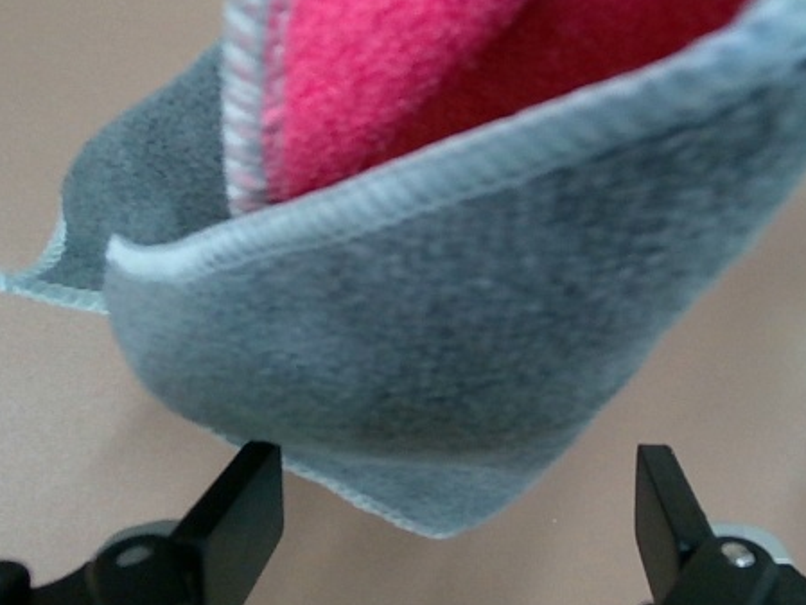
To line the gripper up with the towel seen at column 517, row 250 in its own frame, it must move 6 cm up.
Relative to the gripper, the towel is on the right.
